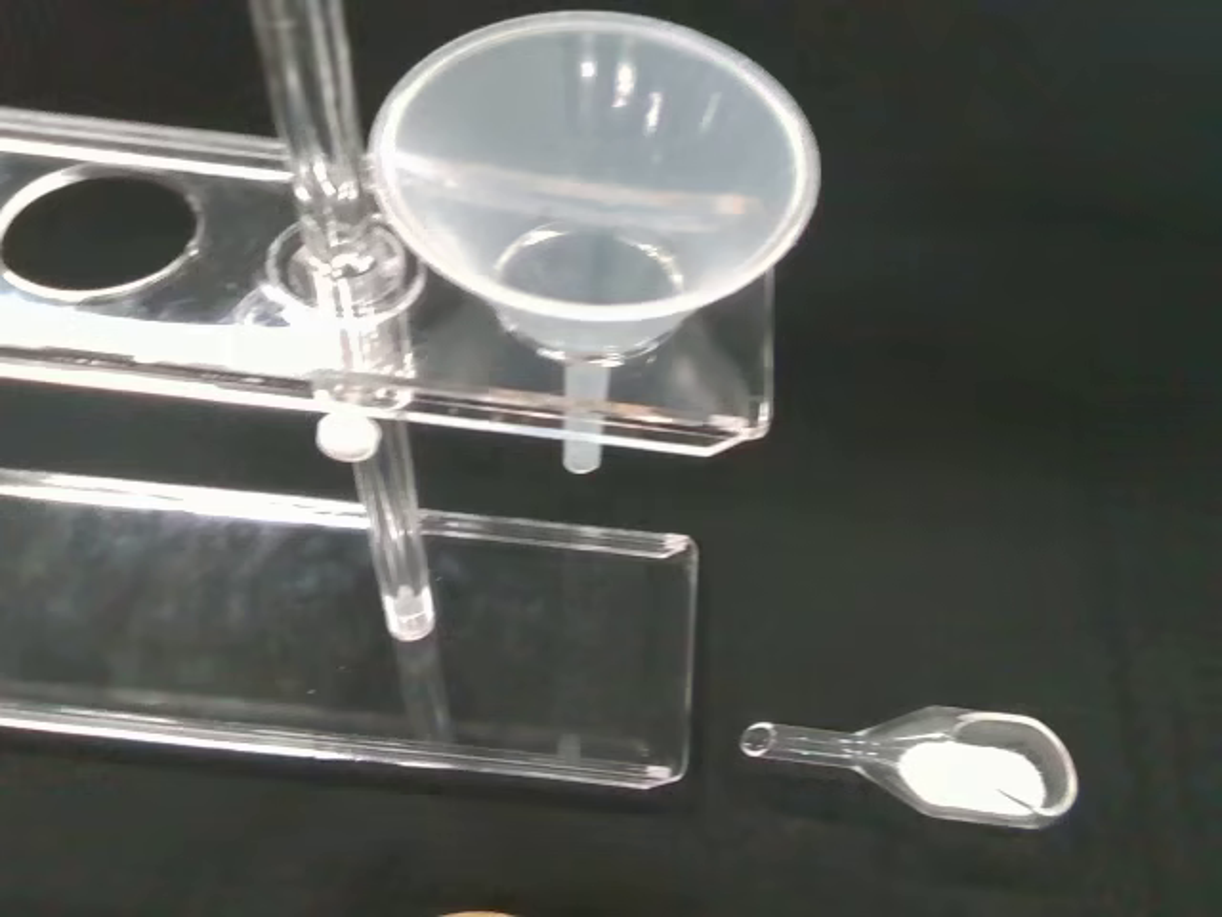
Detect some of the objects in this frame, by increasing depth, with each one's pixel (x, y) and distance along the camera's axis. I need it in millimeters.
clear glass tube: [302, 42]; 225 mm
clear glass weighing scoop: [600, 182]; 271 mm
white powder: [948, 774]; 386 mm
clear glass weighing scoop: [946, 763]; 387 mm

